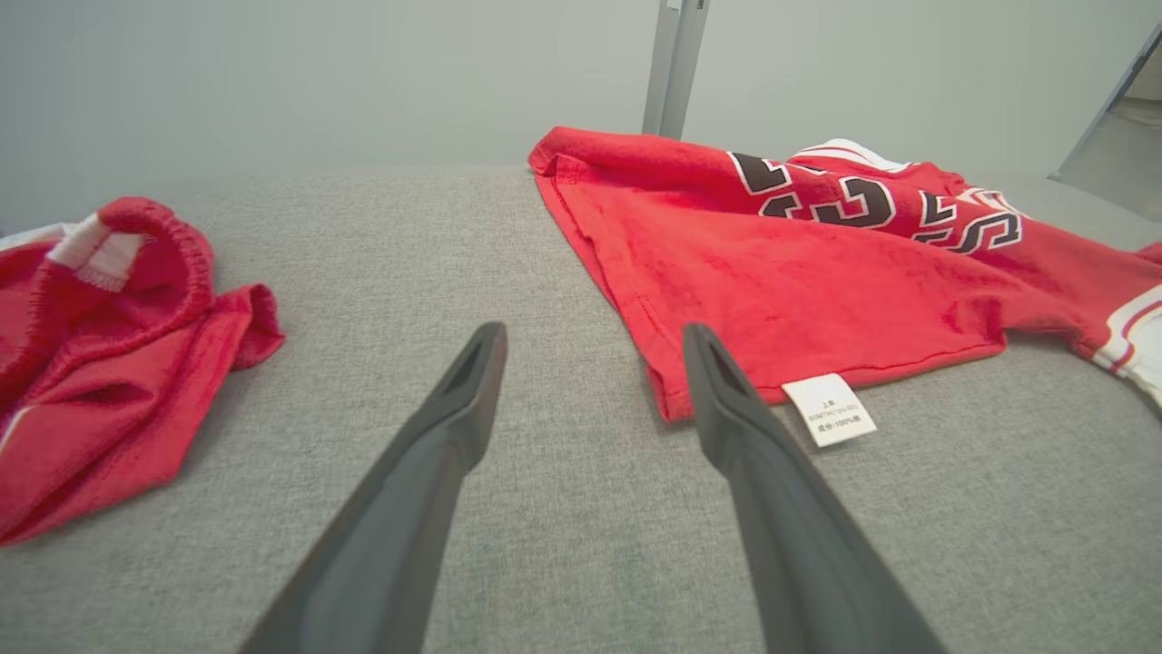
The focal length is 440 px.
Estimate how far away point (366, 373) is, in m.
0.19
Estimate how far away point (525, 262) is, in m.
0.26
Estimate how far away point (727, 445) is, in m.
0.08
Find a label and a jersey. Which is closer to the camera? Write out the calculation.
Label: pixel (829, 409), depth ≈ 18.0 cm
Jersey: pixel (799, 281), depth ≈ 24.0 cm
Depths: 18.0 < 24.0
Answer: label
